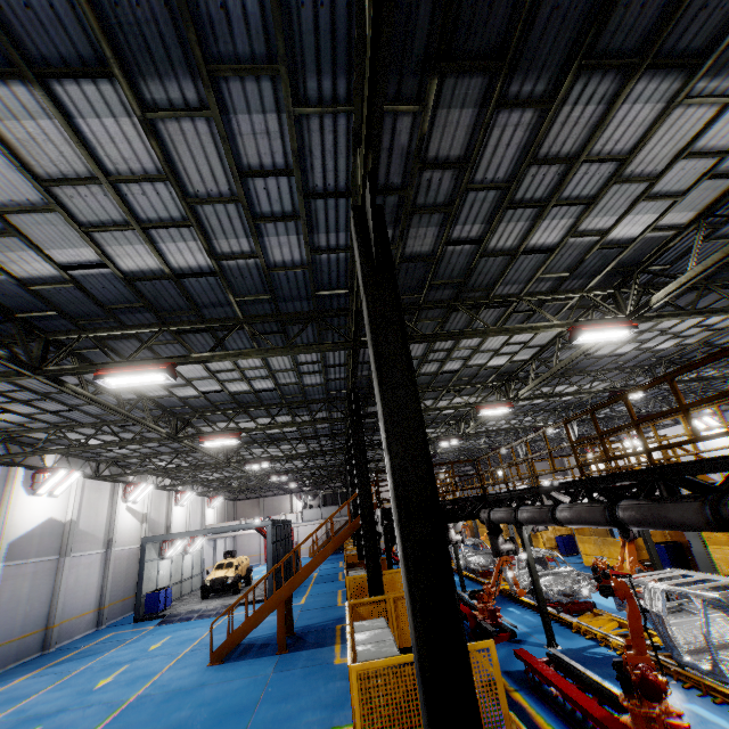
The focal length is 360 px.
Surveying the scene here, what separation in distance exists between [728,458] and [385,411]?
16.5 feet

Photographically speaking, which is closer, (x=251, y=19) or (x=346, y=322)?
(x=251, y=19)

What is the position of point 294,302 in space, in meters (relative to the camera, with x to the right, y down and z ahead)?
(-1.76, -1.56, 9.16)

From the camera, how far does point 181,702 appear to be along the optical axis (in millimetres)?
9953

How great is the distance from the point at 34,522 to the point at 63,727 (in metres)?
11.1

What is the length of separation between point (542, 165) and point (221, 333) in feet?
27.6

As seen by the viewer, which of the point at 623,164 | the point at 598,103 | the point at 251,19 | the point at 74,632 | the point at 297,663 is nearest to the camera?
the point at 251,19

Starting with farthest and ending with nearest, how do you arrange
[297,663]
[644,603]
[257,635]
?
[257,635] > [297,663] > [644,603]

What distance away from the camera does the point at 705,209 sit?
307 inches

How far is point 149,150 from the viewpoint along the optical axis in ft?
17.0

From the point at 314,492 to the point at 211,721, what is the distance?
33.5 m

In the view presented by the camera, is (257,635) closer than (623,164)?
No

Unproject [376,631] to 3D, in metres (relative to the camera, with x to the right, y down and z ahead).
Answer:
(0.20, 4.57, 6.24)

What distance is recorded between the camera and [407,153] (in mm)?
5727

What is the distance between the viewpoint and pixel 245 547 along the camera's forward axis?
1879 inches

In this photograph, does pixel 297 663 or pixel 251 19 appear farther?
pixel 297 663

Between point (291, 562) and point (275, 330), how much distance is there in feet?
83.8

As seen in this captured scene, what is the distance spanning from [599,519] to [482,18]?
26.5ft

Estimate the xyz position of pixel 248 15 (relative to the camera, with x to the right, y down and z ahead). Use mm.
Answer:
(-1254, -3786, 3953)

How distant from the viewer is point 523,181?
6.54 metres

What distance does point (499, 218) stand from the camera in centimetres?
722

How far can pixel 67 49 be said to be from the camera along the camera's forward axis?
402 cm

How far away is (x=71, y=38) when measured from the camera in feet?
12.9
